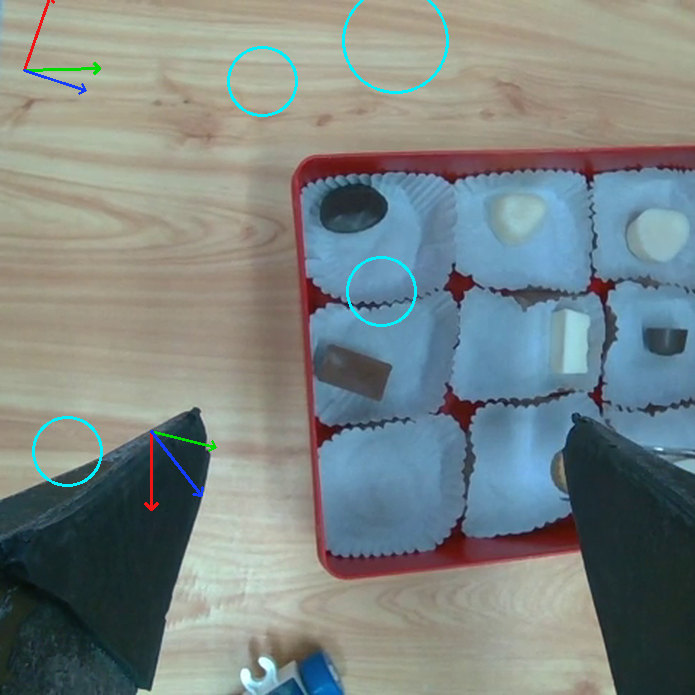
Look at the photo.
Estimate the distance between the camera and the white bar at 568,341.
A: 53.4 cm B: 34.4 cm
B
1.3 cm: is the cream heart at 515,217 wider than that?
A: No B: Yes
B
